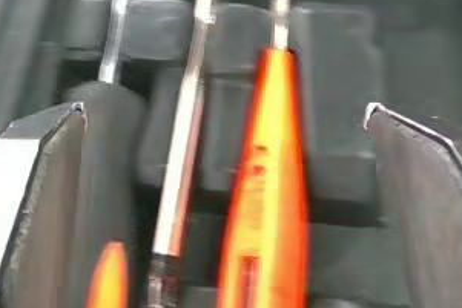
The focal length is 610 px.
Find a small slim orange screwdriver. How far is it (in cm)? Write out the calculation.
Position in the image: (260, 230)
Endpoints: (228, 217), (308, 222)
Size in pixels = √((308 - 228)² + (222 - 217)²) = 80 px
Actual size ≈ 1.7 cm
Depth = focal length × actual size / size in pixels = 610 × 1.7 / 80 = 13.0 cm
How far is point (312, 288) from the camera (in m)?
0.131
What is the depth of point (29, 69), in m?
0.152
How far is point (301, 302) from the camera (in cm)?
12.5
